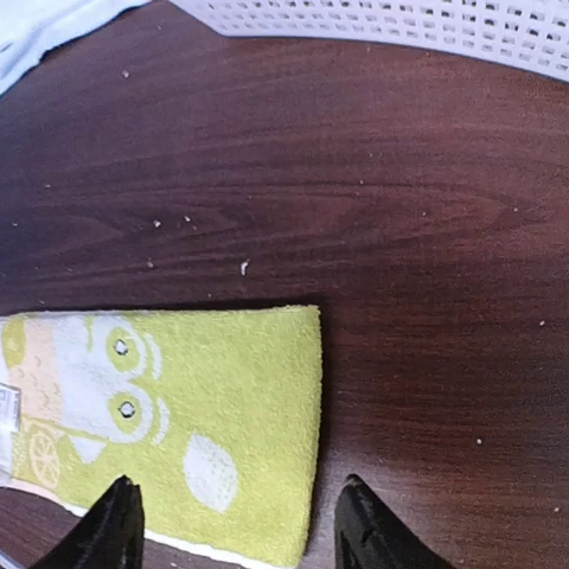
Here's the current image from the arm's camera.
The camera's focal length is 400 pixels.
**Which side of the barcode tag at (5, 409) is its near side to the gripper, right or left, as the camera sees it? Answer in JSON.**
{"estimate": "right"}

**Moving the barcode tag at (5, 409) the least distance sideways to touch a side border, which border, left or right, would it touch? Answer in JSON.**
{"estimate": "left"}

